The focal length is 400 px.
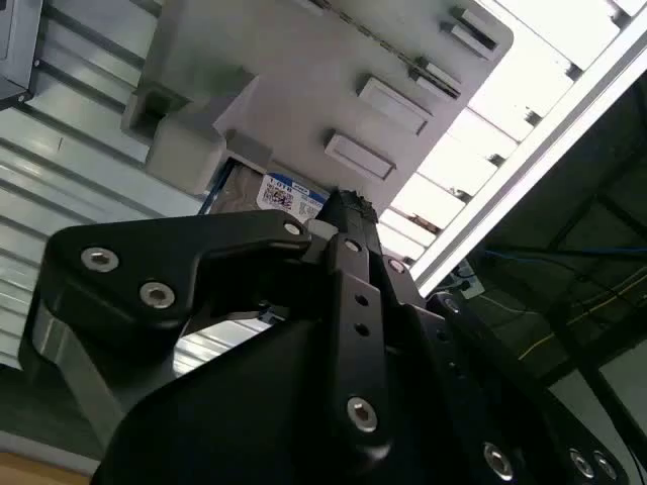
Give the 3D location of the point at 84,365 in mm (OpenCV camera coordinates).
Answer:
(-40, 21, 68)

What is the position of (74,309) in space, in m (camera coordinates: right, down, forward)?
(-0.043, 0.012, 0.069)

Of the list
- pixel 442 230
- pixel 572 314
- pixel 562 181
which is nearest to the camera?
pixel 442 230

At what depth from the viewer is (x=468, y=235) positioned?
0.37m

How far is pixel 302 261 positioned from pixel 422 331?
0.04 meters

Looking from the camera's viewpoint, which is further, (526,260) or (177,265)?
(526,260)

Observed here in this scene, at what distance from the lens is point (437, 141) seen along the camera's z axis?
0.31m

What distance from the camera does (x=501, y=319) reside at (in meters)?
1.50

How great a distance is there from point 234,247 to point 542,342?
5.679 feet

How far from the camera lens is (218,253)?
0.09 meters

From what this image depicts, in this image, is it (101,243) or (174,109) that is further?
(174,109)

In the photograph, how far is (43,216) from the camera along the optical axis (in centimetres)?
36.4

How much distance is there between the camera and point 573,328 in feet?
4.72

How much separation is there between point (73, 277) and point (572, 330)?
170.0cm

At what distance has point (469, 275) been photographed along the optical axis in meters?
1.37

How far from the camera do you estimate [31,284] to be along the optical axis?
0.41 meters

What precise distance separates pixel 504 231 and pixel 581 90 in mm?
1059

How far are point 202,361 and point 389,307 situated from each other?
1.343 feet

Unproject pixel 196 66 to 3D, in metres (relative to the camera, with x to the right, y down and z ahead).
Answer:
(-0.090, -0.125, 0.286)

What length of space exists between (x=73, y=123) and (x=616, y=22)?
40.8 cm

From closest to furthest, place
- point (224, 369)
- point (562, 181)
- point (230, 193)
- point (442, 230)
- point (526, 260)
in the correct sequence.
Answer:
1. point (224, 369)
2. point (230, 193)
3. point (442, 230)
4. point (562, 181)
5. point (526, 260)

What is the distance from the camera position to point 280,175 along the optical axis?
0.31m

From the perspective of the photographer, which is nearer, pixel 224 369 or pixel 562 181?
pixel 224 369
